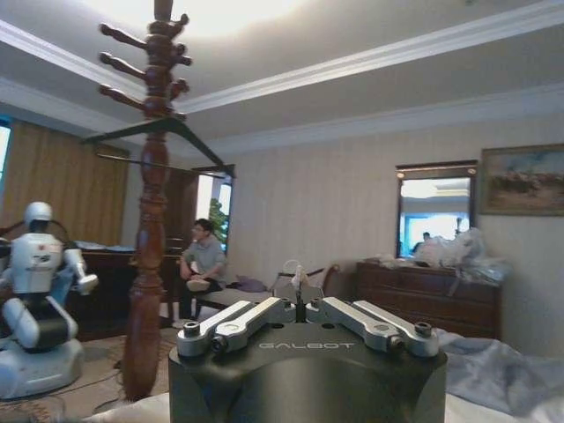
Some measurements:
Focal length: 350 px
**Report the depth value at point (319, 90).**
Point (319, 90) sits about 3279 mm away.

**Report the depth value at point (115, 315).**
Point (115, 315) sits about 3329 mm away.

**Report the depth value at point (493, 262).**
Point (493, 262) sits about 2713 mm away.

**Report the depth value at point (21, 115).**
Point (21, 115) sits about 4099 mm away.

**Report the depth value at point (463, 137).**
Point (463, 137) sits about 3311 mm away.

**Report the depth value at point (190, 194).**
Point (190, 194) sits about 5468 mm away.

